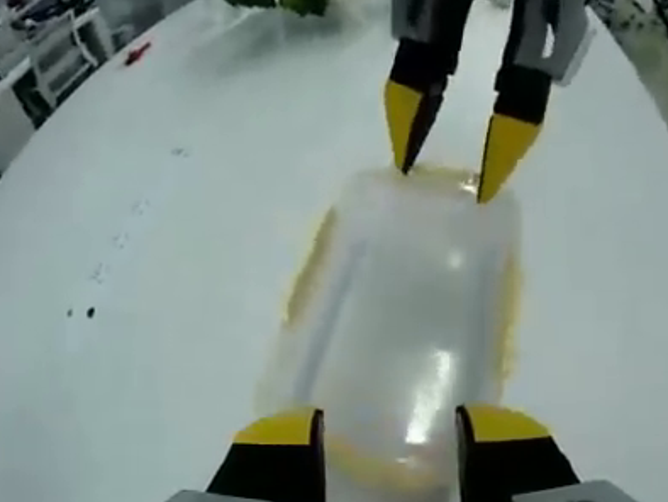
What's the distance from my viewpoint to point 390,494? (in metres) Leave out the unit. 0.179
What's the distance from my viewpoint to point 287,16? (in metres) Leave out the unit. 0.614
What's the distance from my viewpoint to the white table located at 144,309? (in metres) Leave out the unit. 0.280
